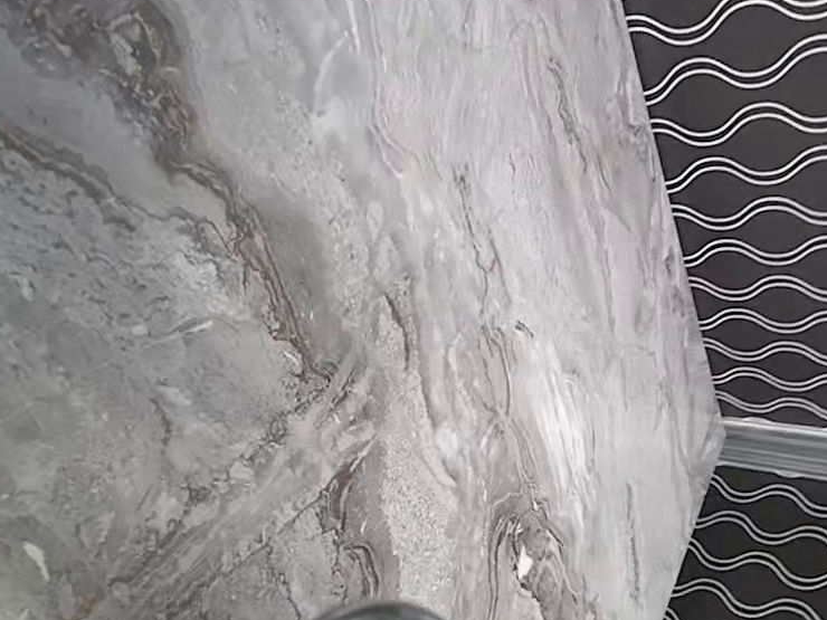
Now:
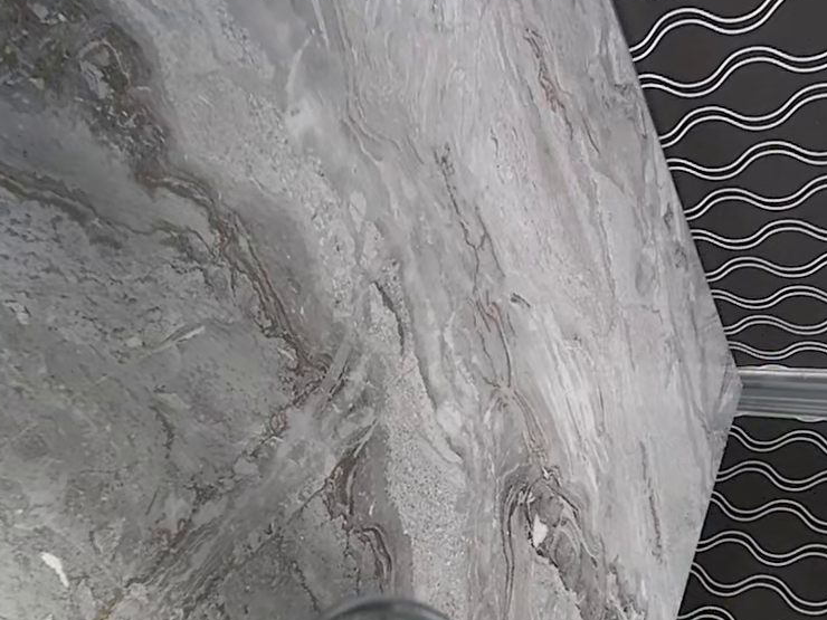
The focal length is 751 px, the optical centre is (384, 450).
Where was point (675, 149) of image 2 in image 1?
[680, 195]
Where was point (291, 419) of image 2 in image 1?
[291, 426]
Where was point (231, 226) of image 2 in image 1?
[248, 221]
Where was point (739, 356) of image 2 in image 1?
[724, 406]
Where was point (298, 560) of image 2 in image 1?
[286, 572]
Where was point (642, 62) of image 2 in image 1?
[655, 106]
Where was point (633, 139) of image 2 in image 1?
[642, 180]
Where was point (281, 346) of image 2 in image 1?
[287, 350]
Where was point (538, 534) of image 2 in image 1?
[523, 566]
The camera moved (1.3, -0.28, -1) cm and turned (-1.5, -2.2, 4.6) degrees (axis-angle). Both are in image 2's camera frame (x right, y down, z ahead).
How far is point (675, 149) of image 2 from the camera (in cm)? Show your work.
In image 1: (680, 195)
Lens distortion: small, but non-square pixels can throw off triangulation
Depth ~ 64.0 cm
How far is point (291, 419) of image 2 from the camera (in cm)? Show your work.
In image 1: (291, 426)
Lens distortion: small
Without the rotation = (291, 426) rotated by (1.5, 2.2, -4.6) degrees = (318, 413)
Parallax in x = 318 - 291 = 27 px
Pixels from centre = 318 - 384 = -66 px
Depth = (focal length * move right - pixels from centre * move ahead) / parallax = (751 * 1.3 - (-66) * (-1)) / 27 = (976.3 - 66) / 27 = 910.3 / 27 = 33.7 cm
